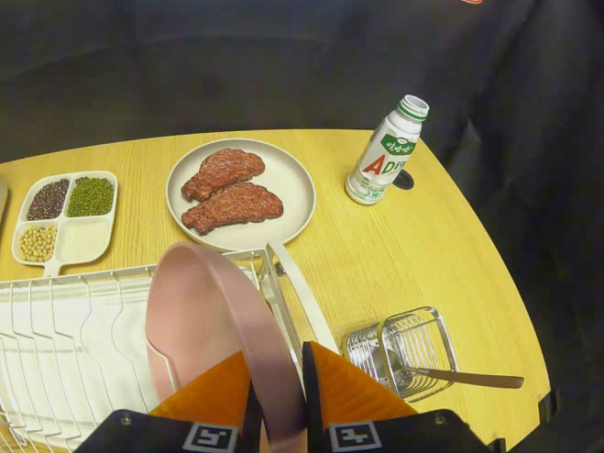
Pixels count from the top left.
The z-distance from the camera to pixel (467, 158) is 77.4 centimeters.
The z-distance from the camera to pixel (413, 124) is 33.0 centimeters.
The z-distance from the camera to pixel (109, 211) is 32.8 centimeters.
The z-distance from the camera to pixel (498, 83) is 58.1 centimeters.
